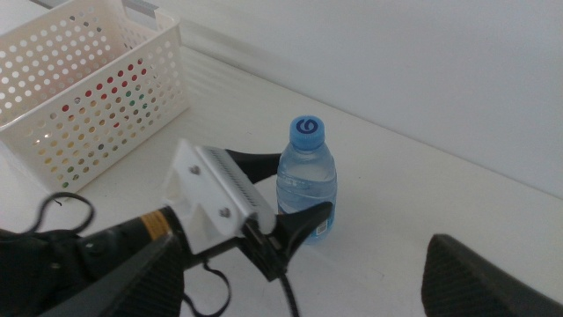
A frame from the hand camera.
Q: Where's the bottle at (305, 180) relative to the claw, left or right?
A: right
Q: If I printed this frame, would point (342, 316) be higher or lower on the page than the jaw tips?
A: lower
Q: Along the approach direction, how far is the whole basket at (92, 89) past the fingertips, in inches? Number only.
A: 14.1
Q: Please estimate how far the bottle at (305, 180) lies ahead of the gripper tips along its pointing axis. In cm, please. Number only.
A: 24.3
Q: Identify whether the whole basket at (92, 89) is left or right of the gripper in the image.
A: left
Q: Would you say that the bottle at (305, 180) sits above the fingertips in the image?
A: yes
